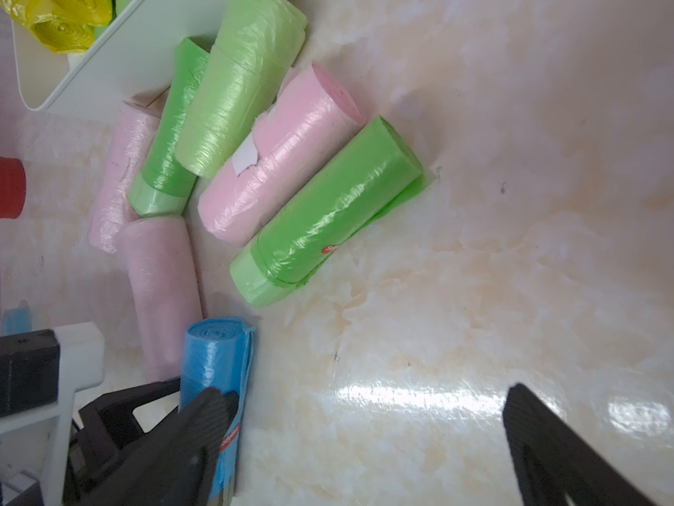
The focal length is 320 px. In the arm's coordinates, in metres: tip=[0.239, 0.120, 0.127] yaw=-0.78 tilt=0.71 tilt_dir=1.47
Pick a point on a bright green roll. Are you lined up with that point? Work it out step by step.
Bright green roll: at (164, 181)
Where the gripper would land if it went straight down: (449, 323)
Offset right in the image ≈ -0.236 m
Offset up in the image ≈ 0.095 m
Image right, in the arm's axes = (cos(yaw), sin(yaw)) = (cos(-0.78), sin(-0.78)) = (0.711, -0.703)
Image up, in the arm's axes = (-sin(yaw), cos(yaw)) = (0.703, 0.711)
Move = offset right × image right + offset up × image up = -0.236 × (0.711, -0.703) + 0.095 × (0.703, 0.711) = (-0.101, 0.233) m
New position = tip + move = (0.239, 0.120) + (-0.101, 0.233) = (0.138, 0.353) m
Distance to move = √((-0.101)² + 0.233²) = 0.254 m
Lined up (within 0.02 m)? 0.254 ≥ 0.02, so no
